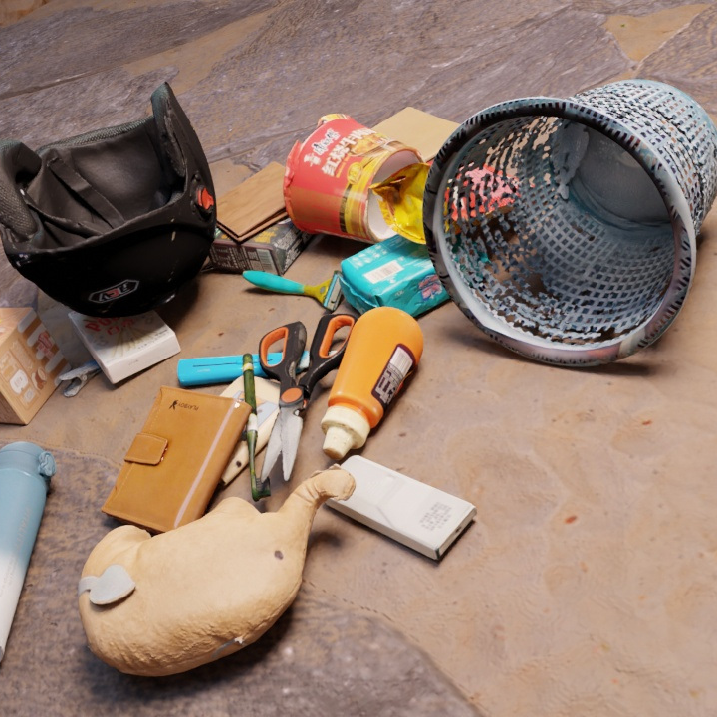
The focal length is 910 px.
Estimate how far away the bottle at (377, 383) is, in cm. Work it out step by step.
Edge pixels: (391, 307), (338, 461)
True span across the view ≈ 14.2 cm
Apparent span = √((391 - 338)² + (461 - 307)²) = 163 px
Depth = focal length × true span / apparent span = 910 × 14.2 / 163 = 79.3 cm
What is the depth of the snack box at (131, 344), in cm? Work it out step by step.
Edge pixels: (68, 314), (179, 351)
True span across the view ≈ 13.3 cm
Apparent span = √((179 - 68)² + (351 - 314)²) = 117 px
Depth = focal length × true span / apparent span = 910 × 13.3 / 117 = 103.4 cm
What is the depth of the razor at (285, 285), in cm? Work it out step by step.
Edge pixels: (243, 277), (341, 278)
True span across the view ≈ 10.7 cm
Apparent span = √((341 - 243)² + (278 - 277)²) = 98 px
Depth = focal length × true span / apparent span = 910 × 10.7 / 98 = 99.4 cm
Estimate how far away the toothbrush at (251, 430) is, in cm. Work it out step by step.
Edge pixels: (243, 355), (261, 498)
True span across the view ≈ 12.9 cm
Apparent span = √((261 - 243)² + (498 - 355)²) = 144 px
Depth = focal length × true span / apparent span = 910 × 12.9 / 144 = 81.5 cm
